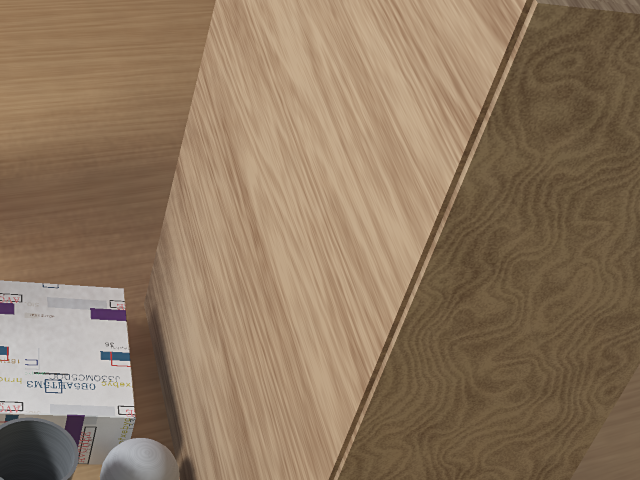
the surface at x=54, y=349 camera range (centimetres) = 110.5
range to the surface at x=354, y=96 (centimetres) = 75.7
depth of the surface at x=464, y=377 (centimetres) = 73.6
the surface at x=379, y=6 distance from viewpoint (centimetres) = 72.5
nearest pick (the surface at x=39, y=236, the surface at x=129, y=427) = surface at x=129, y=427
